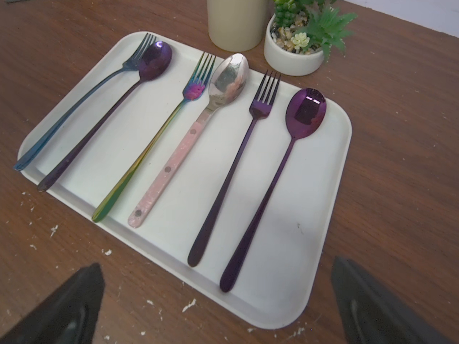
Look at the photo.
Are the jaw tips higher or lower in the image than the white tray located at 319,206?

Lower

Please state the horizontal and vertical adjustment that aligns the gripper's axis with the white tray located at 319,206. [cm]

10.3 cm to the right / 6.9 cm down

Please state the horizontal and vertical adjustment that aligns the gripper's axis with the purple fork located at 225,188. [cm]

1.5 cm to the right / 6.3 cm down

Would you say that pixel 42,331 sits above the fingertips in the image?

No

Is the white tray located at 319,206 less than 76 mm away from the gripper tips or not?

No

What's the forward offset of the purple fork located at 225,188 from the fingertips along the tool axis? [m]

0.136 m

